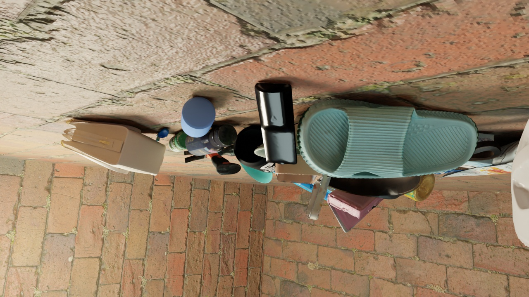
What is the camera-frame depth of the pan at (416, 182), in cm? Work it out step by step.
Opposite edges: (329, 186), (498, 145)
Physical size across the view: about 31.9 cm
Size in the image = sqrt((498 - 329)^2 + (186 - 145)^2) = 174 px
Focal length: about 380 px
Distance = focal length * physical size / size in the image = 380 * 31.9 / 174 = 69.7 cm
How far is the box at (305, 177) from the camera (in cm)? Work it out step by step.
Opposite edges: (276, 163), (318, 215)
Physical size across the view: about 11.8 cm
Size in the image = sqrt((318 - 276)^2 + (215 - 163)^2) = 67 px
Distance = focal length * physical size / size in the image = 380 * 11.8 / 67 = 66.9 cm
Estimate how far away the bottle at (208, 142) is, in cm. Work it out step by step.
Opposite edges: (187, 149), (236, 132)
Physical size across the view: about 10.4 cm
Size in the image = sqrt((236 - 187)^2 + (149 - 132)^2) = 52 px
Distance = focal length * physical size / size in the image = 380 * 10.4 / 52 = 76.0 cm
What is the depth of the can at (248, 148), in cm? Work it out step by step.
Opposite edges: (253, 125), (253, 168)
Physical size across the view: about 8.9 cm
Size in the image = 168 - 125 = 43 px
Distance = focal length * physical size / size in the image = 380 * 8.9 / 43 = 78.7 cm
